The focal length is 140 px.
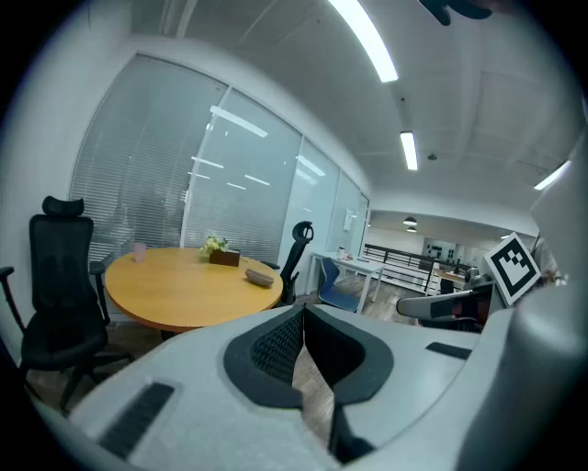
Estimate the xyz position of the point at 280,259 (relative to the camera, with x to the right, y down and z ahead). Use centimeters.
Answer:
(-22.3, 31.1, 180.1)

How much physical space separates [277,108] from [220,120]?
76.0cm

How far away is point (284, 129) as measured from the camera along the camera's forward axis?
147.8cm

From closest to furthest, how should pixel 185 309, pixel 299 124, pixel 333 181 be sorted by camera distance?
pixel 185 309 → pixel 299 124 → pixel 333 181

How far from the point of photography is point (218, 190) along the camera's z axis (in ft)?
3.74

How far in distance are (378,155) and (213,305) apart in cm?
411.3

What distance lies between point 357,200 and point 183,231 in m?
3.49

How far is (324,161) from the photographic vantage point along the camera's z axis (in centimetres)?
211.6

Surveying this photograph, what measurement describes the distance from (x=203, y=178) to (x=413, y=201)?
4.70 meters

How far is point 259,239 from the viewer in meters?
1.54

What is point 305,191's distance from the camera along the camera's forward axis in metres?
1.92

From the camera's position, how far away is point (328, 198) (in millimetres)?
2338

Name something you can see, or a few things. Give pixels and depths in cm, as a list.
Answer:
- case (262, 277): 67.2 cm

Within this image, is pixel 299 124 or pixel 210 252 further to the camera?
pixel 299 124

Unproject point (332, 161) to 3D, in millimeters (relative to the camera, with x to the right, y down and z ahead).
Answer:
(613, -1333, 2259)

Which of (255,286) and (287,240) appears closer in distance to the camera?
(255,286)

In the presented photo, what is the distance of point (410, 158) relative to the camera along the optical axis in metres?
2.02

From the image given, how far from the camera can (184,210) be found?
3.173 feet
